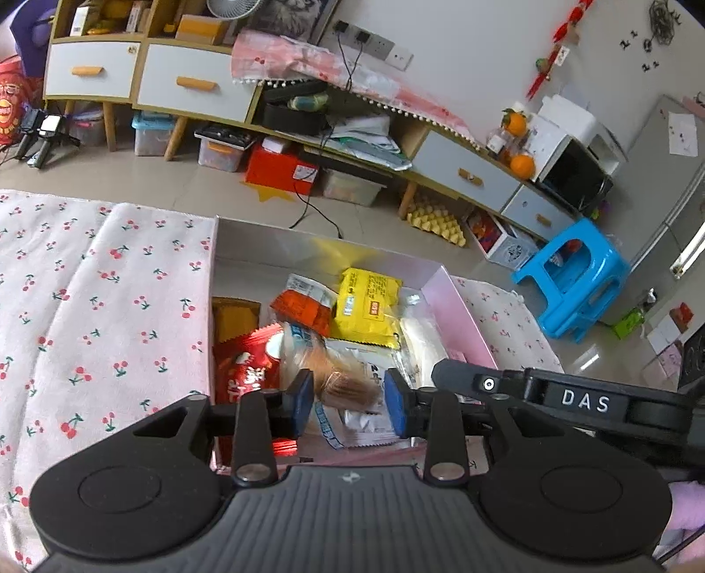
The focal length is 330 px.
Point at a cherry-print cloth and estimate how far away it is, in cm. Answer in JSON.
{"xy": [97, 309], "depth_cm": 19.3}
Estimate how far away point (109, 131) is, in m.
0.75
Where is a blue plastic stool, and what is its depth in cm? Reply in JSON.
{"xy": [576, 282], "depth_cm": 107.3}
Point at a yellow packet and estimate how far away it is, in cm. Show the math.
Position in the image: (368, 309)
Endpoints: (337, 301), (393, 312)
Size in the image = √((393 − 337)² + (312 − 301)²) = 57 px
True size ≈ 5.0 cm
Distance from the camera = focal length × true size / size in the image = 330 × 5.0 / 57 = 28.9 cm
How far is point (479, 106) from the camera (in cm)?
110.5
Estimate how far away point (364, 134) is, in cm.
95.0
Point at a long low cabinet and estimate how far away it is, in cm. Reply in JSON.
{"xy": [198, 88], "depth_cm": 71.0}
